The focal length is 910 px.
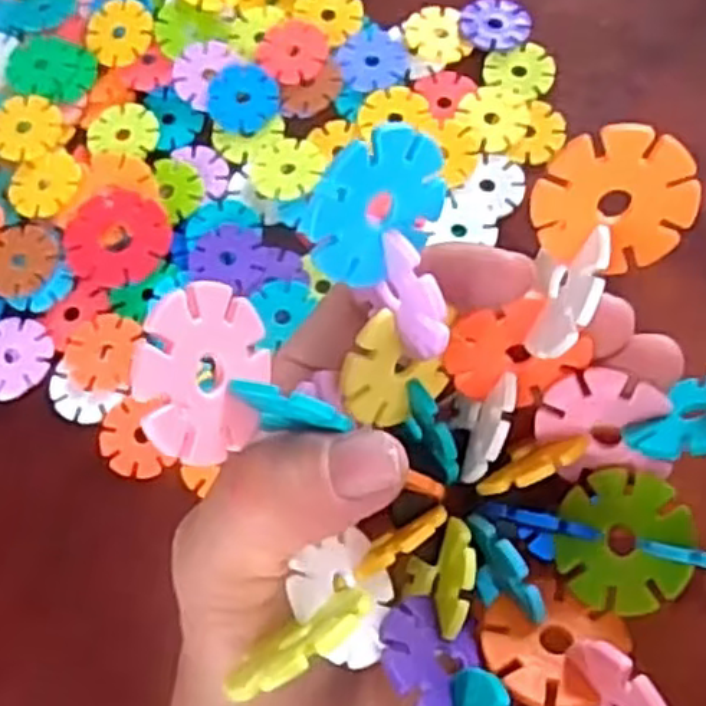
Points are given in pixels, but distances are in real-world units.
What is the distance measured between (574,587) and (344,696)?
0.058m

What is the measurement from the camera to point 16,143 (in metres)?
0.396

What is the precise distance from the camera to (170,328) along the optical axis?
157 mm

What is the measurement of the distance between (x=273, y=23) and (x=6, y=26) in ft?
0.409

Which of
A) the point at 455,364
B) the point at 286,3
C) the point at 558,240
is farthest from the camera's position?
the point at 286,3

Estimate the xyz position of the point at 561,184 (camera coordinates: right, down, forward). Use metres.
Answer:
(0.041, -0.033, 0.179)

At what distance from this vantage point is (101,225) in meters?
0.382

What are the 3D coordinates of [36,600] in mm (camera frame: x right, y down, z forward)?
(-117, 91, 340)

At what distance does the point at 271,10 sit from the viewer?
1.363 ft

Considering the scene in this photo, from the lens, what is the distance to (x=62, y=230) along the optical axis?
1.255 feet

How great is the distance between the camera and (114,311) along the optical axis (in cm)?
37.3

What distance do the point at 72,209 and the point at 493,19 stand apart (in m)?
0.204

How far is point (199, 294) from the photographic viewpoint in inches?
6.38

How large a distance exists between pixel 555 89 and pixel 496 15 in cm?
4.6

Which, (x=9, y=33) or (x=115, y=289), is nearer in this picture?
(x=115, y=289)

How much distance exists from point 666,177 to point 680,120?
9.03 inches

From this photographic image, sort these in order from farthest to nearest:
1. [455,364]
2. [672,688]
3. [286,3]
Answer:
[286,3], [672,688], [455,364]

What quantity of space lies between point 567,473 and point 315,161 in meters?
0.215

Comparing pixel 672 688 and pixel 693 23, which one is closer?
pixel 672 688

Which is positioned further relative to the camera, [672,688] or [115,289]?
[115,289]

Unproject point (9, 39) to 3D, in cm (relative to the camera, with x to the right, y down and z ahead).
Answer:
(-15.7, -14.3, 41.9)

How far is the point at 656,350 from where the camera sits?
0.655 ft

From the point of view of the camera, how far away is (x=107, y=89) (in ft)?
1.339
